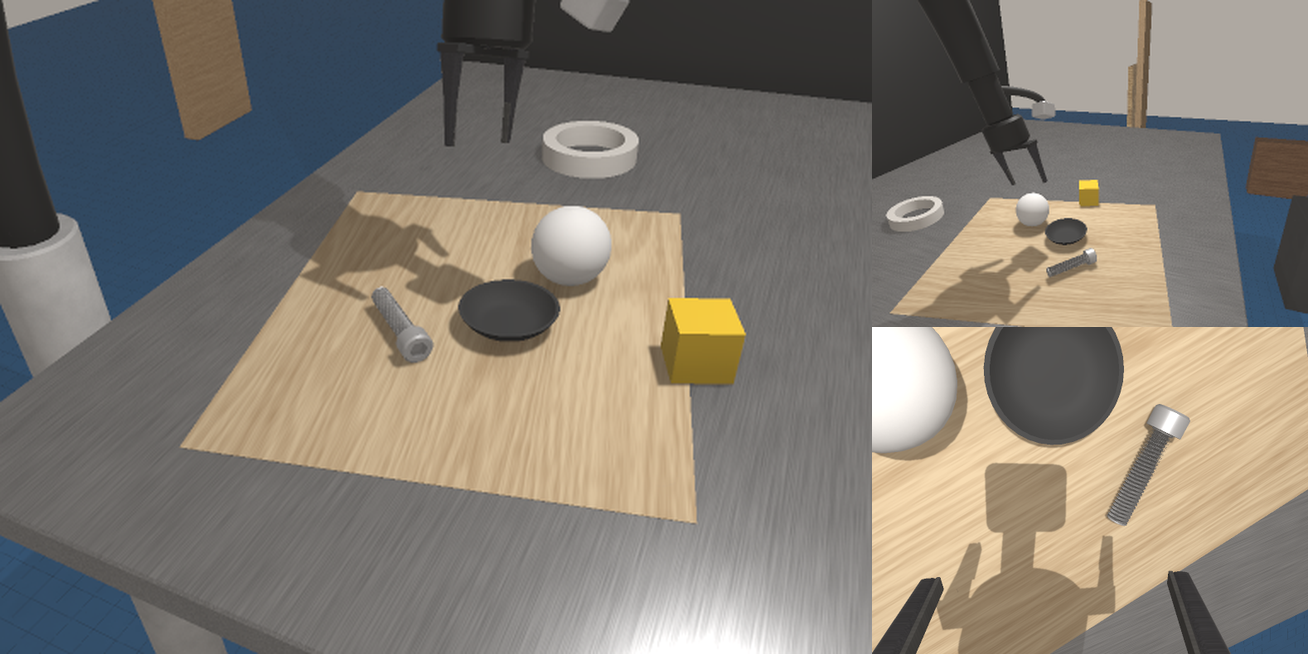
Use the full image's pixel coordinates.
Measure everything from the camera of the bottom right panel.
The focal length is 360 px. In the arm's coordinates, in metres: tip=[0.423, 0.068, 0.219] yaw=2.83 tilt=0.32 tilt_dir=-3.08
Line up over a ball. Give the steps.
Ball: at (893, 377)
Where the gripper would land: (1005, 460)
Offset right in the picture ≈ -0.043 m
Offset up in the picture ≈ 0.059 m
Picture right, in the arm's axes = (cos(yaw), sin(yaw)) = (cos(2.83), sin(2.83)) = (-0.952, 0.307)
Picture up, in the arm's axes = (-sin(yaw), cos(yaw)) = (-0.307, -0.952)
Move = offset right · picture right + offset up · picture up = -0.043 · (-0.952, 0.307) + 0.059 · (-0.307, -0.952) = (0.023, -0.069) m
New position = tip + move = (0.423, 0.068) + (0.023, -0.069) = (0.446, -0.001) m
Distance to move = √(0.023² + (-0.069)²) = 0.073 m
Lined up before moving (within 0.02 m)? 0.073 ≥ 0.02, so no
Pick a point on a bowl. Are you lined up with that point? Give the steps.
Bowl: at (1053, 368)
Where the gripper would land: (1005, 460)
Offset right in the picture ≈ 0.034 m
Offset up in the picture ≈ 0.053 m
Picture right, in the arm's axes = (cos(yaw), sin(yaw)) = (cos(2.83), sin(2.83)) = (-0.952, 0.307)
Picture up, in the arm's axes = (-sin(yaw), cos(yaw)) = (-0.307, -0.952)
Move = offset right · picture right + offset up · picture up = 0.034 · (-0.952, 0.307) + 0.053 · (-0.307, -0.952) = (-0.049, -0.040) m
New position = tip + move = (0.423, 0.068) + (-0.049, -0.040) = (0.374, 0.028) m
Distance to move = √((-0.049)² + (-0.040)²) = 0.063 m
Lined up (within 0.02 m)? 0.063 ≥ 0.02, so no
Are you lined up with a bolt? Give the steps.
Bolt: at (1143, 469)
Where the gripper would land: (1005, 460)
Offset right in the picture ≈ 0.088 m
Offset up in the picture ≈ -0.013 m
Picture right, in the arm's axes = (cos(yaw), sin(yaw)) = (cos(2.83), sin(2.83)) = (-0.952, 0.307)
Picture up, in the arm's axes = (-sin(yaw), cos(yaw)) = (-0.307, -0.952)
Move = offset right · picture right + offset up · picture up = 0.088 · (-0.952, 0.307) + (-0.013) · (-0.307, -0.952) = (-0.080, 0.039) m
New position = tip + move = (0.423, 0.068) + (-0.080, 0.039) = (0.343, 0.107) m
Distance to move = √((-0.080)² + 0.039²) = 0.089 m
Lined up (within 0.02 m)? 0.089 ≥ 0.02, so no
